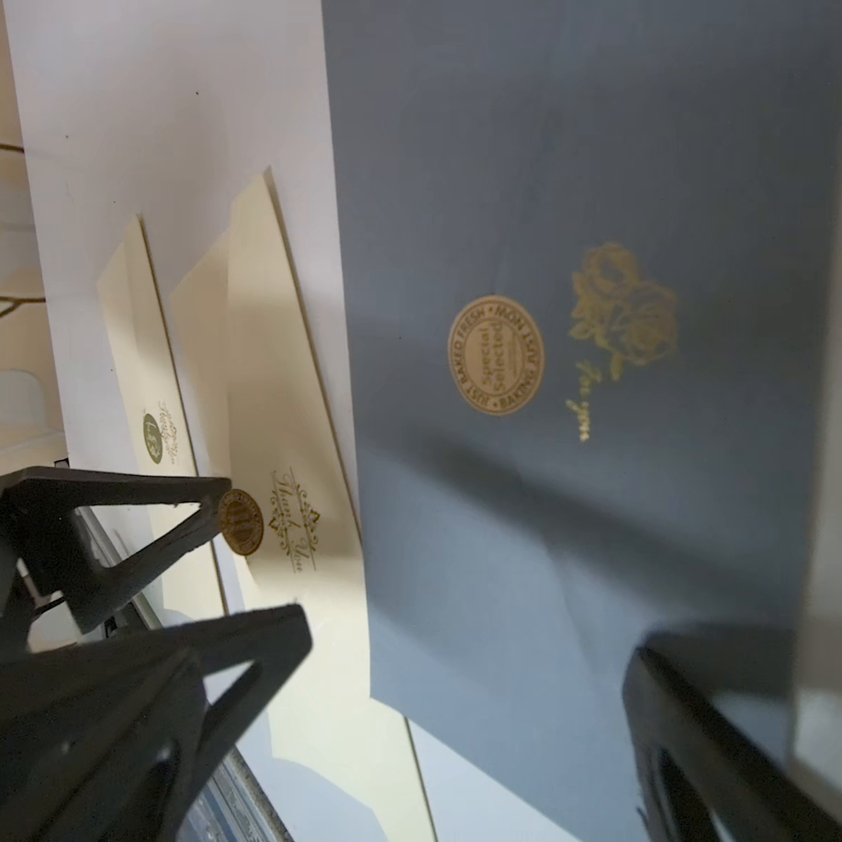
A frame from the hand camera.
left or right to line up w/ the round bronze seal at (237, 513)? left
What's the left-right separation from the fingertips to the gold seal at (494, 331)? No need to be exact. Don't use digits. nineteen millimetres right
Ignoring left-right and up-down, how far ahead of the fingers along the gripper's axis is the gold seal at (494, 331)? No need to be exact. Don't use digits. forty-two millimetres
